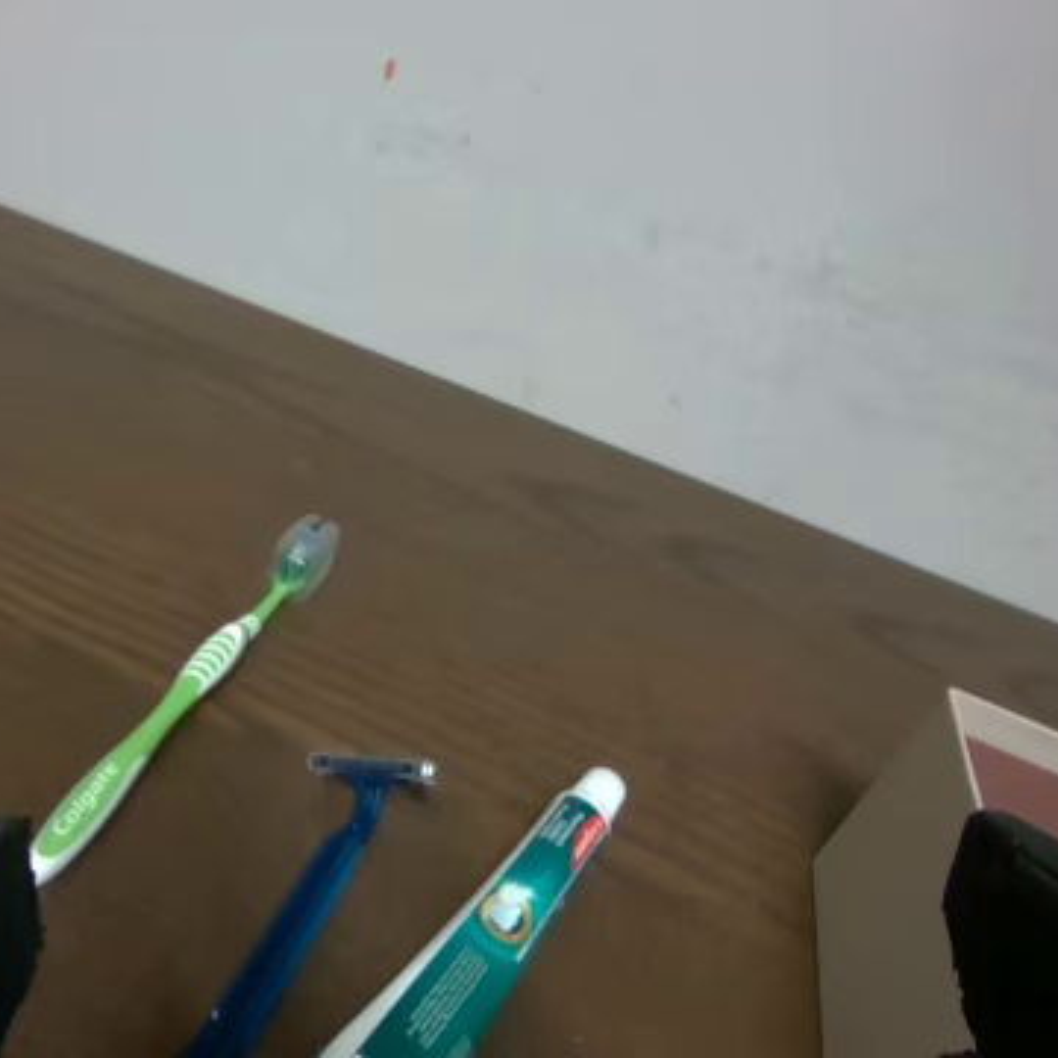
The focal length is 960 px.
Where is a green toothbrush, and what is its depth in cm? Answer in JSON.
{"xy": [310, 545], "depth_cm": 39.9}
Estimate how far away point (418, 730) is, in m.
0.354
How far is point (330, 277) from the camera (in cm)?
61.2
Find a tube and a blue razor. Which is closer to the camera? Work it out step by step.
Tube: pixel (465, 950), depth ≈ 26.5 cm
Blue razor: pixel (368, 774), depth ≈ 32.5 cm
Depths: 26.5 < 32.5
Closer to the camera: tube
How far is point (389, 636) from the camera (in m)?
0.395
